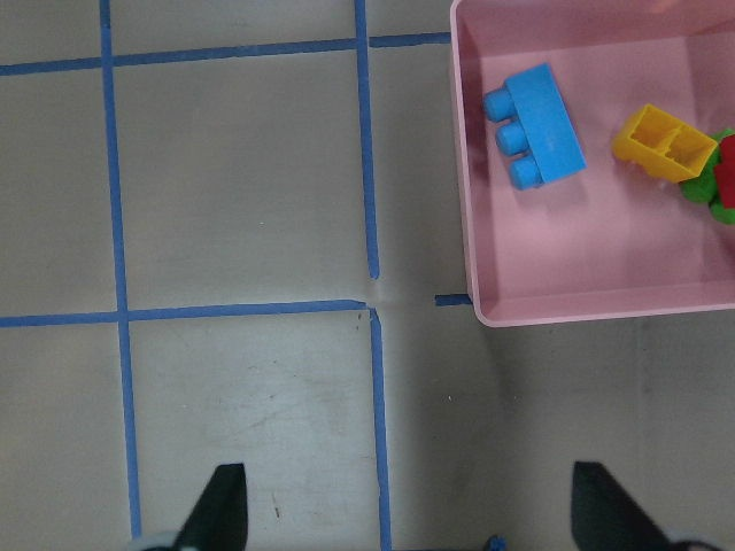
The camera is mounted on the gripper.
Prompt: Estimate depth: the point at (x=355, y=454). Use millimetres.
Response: About 501 mm.

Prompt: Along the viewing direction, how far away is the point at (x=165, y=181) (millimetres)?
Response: About 502 mm.

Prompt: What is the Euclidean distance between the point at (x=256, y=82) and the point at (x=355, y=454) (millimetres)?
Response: Approximately 360 mm.

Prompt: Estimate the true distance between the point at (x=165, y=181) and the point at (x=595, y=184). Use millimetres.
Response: Around 396 mm, point to point.

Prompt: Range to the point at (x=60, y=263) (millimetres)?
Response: 509 mm from the camera.

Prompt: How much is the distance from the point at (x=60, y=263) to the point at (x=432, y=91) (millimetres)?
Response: Best guess: 387 mm.

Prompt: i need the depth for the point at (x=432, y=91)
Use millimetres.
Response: It's about 487 mm away.

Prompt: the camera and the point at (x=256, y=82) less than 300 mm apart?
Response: No.

